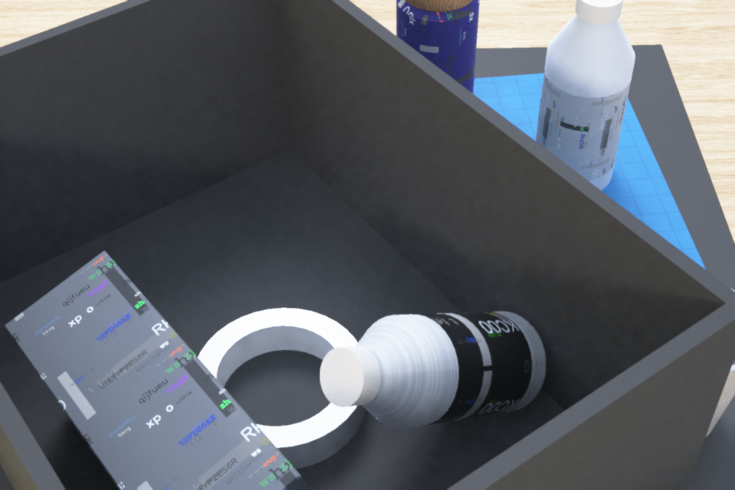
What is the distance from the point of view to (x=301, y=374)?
664 millimetres

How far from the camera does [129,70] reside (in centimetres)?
68.5

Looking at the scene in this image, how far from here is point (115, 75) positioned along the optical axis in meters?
0.681

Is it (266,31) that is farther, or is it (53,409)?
(266,31)

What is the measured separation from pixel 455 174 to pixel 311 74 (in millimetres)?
155

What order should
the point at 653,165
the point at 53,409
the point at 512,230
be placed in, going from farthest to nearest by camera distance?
the point at 653,165, the point at 53,409, the point at 512,230

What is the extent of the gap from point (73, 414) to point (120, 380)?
2.9cm

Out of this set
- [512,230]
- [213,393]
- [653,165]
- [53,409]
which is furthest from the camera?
[653,165]

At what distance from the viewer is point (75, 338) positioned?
1.856 ft

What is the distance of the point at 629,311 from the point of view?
0.544 m

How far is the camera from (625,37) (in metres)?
0.710

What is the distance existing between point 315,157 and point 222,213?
8.0 centimetres

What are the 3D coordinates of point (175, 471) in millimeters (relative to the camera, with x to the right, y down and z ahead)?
(-91, 107, 501)

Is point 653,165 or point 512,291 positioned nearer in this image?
point 512,291

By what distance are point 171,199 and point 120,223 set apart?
0.135 feet

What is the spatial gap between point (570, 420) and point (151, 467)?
202mm

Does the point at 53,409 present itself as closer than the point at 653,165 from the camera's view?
Yes

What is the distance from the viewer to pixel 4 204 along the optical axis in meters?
0.687

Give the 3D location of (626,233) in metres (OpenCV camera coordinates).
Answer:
(0.127, -0.005, 0.518)

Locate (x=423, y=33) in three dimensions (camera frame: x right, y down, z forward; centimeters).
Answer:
(4.0, -15.2, 76.1)

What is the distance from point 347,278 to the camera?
2.368ft

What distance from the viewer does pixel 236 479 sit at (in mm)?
491

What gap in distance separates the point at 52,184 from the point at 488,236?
29.1 cm
